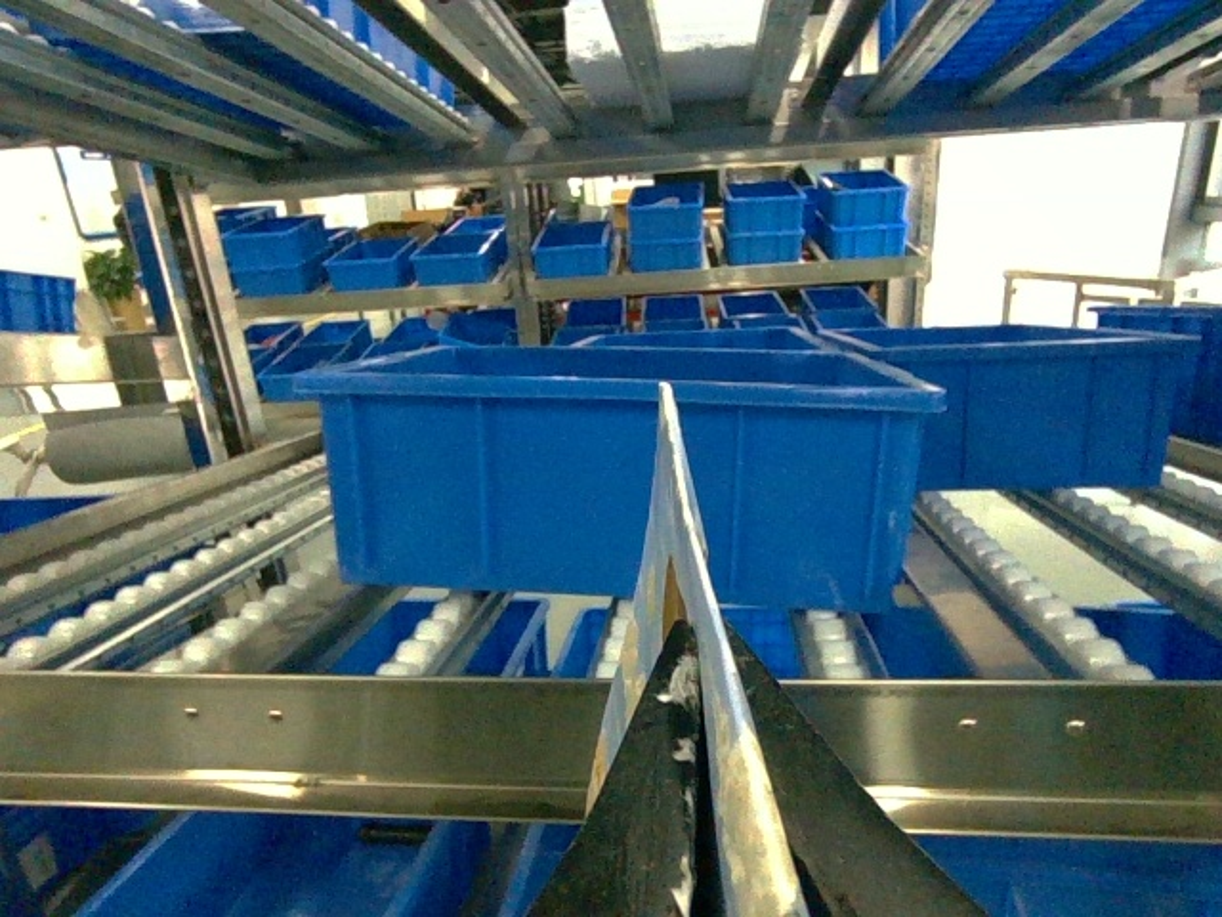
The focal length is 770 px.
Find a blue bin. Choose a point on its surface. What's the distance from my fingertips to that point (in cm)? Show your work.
Where the fingertips would meet: at (696, 646), depth ≈ 10.0 cm
Blue bin: at (799, 511), depth ≈ 57.3 cm
Forward = object depth - fingertip depth = 57.3 - 10.0 = 47.3 cm
Right of the fingertips ≈ 11.7 cm
Down from the fingertips ≈ 0.6 cm
Straight-line distance = √(forward² + right² + down²) = √(47.3² + 11.7² + 0.6²) = 48.7 cm
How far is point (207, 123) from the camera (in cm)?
103.7
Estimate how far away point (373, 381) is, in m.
0.580
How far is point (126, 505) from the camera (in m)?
0.981
